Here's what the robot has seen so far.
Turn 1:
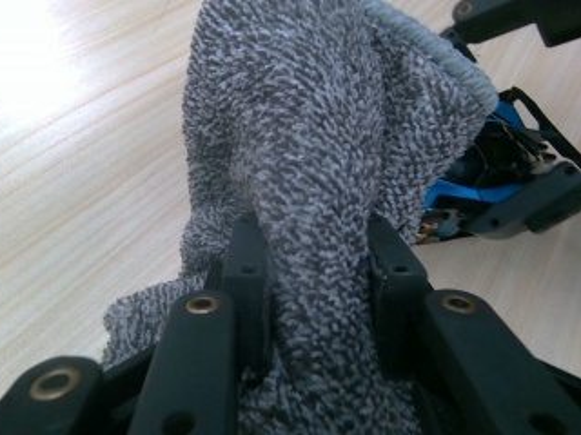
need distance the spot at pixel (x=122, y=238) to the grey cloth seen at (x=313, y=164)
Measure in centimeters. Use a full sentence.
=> The straight-line distance between the spot at pixel (x=122, y=238) and the grey cloth seen at (x=313, y=164) is 12.3 cm.
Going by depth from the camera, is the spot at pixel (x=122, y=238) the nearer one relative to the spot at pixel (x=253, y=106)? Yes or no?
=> no
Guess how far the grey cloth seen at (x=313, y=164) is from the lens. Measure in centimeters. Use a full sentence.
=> From where the picture was taken, the grey cloth seen at (x=313, y=164) is about 7.8 cm away.
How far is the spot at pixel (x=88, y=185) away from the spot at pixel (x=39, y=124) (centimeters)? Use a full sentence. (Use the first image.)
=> The Euclidean distance from the spot at pixel (x=88, y=185) to the spot at pixel (x=39, y=124) measures 4.8 cm.
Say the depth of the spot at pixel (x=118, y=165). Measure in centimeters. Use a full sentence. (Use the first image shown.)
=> Seen from the camera, the spot at pixel (x=118, y=165) lies at a depth of 18.9 cm.
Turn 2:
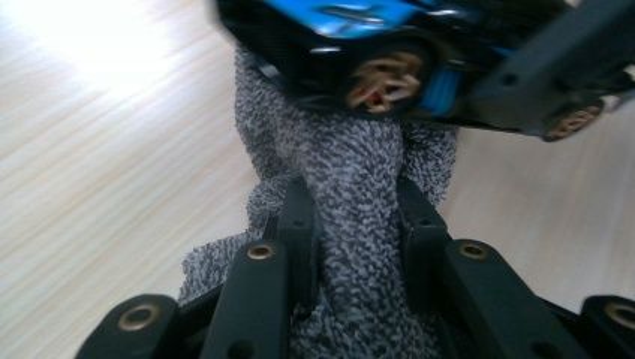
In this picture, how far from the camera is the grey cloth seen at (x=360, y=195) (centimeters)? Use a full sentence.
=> From the look of it, the grey cloth seen at (x=360, y=195) is 7.3 cm from the camera.
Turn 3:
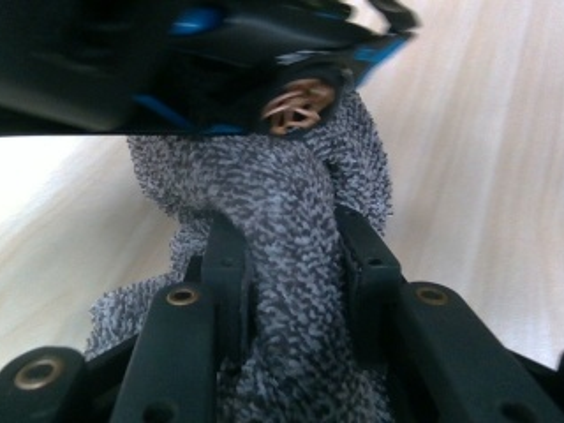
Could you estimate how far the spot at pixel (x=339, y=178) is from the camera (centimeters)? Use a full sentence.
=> The estimated depth of the spot at pixel (x=339, y=178) from the camera is 9.2 cm.
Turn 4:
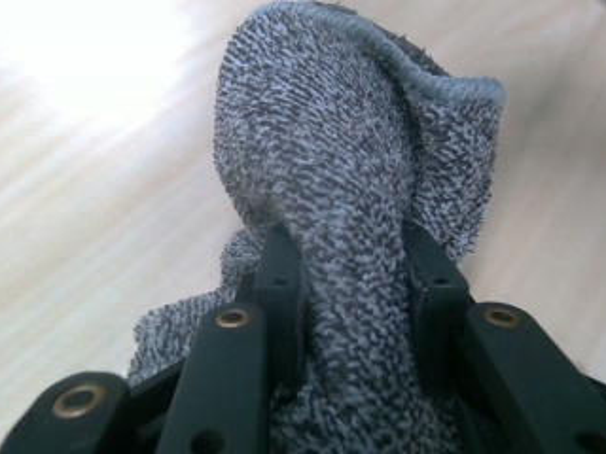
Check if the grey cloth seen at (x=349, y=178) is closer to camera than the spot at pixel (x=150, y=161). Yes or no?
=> yes
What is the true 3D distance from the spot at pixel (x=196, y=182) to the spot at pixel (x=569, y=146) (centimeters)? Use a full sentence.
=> The vector from the spot at pixel (x=196, y=182) to the spot at pixel (x=569, y=146) has a length of 17.2 cm.
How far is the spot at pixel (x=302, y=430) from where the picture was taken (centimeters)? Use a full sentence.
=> The estimated depth of the spot at pixel (x=302, y=430) from the camera is 6.4 cm.
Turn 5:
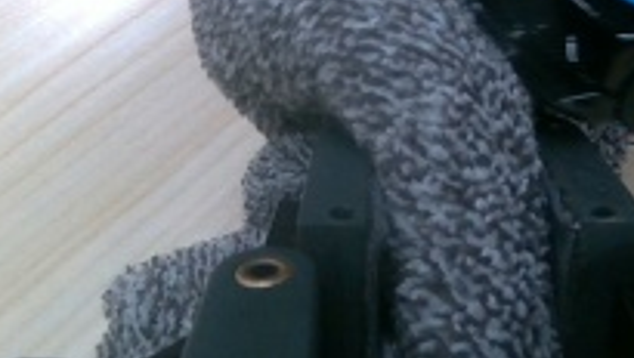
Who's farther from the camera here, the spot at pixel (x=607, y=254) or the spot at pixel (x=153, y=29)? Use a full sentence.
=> Seen from the camera, of the spot at pixel (x=607, y=254) and the spot at pixel (x=153, y=29) the further one is the spot at pixel (x=153, y=29).
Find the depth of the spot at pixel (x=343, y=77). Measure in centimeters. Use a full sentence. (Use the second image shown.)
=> From the lens, the spot at pixel (x=343, y=77) is about 6.8 cm away.
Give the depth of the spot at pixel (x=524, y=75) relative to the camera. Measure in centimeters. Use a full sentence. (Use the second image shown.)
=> The camera sees the spot at pixel (x=524, y=75) at a depth of 7.4 cm.
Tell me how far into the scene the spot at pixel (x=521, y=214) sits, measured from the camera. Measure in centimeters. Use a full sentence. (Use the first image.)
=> In camera coordinates, the spot at pixel (x=521, y=214) has a depth of 13.6 cm.
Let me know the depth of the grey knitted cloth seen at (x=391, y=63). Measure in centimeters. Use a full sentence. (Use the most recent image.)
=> The distance from the camera to the grey knitted cloth seen at (x=391, y=63) is 7.6 cm.
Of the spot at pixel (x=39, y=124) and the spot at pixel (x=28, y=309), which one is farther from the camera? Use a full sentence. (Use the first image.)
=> Of the spot at pixel (x=28, y=309) and the spot at pixel (x=39, y=124), the one sitting further away is the spot at pixel (x=39, y=124).
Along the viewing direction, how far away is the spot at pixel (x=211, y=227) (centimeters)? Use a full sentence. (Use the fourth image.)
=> Measured from the camera, the spot at pixel (x=211, y=227) is 16.7 cm away.
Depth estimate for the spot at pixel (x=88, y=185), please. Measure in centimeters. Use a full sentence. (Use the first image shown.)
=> The spot at pixel (x=88, y=185) has a depth from the camera of 18.0 cm.
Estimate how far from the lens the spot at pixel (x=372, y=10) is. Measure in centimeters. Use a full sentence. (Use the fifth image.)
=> Along the camera's viewing axis, the spot at pixel (x=372, y=10) is 7.7 cm out.
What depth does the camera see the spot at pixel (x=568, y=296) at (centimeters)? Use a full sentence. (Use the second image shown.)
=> From the look of it, the spot at pixel (x=568, y=296) is 14.3 cm from the camera.
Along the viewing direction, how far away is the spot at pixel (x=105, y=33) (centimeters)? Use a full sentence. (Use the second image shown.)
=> The estimated depth of the spot at pixel (x=105, y=33) from the camera is 20.9 cm.
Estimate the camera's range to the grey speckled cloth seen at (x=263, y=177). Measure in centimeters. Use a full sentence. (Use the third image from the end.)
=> The grey speckled cloth seen at (x=263, y=177) has a depth from the camera of 7.7 cm.
